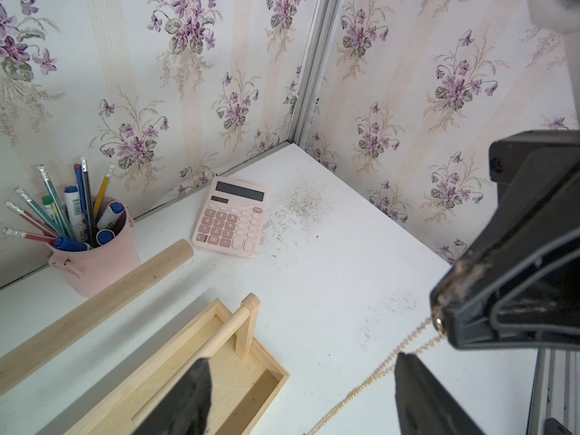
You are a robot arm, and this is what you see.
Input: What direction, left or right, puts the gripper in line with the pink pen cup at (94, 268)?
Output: left
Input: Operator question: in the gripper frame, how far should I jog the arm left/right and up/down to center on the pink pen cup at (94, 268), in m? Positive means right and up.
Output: [-0.282, -0.154]
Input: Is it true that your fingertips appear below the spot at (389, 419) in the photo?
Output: no
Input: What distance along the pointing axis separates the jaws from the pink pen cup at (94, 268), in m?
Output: 0.244
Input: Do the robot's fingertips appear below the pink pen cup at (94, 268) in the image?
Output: yes
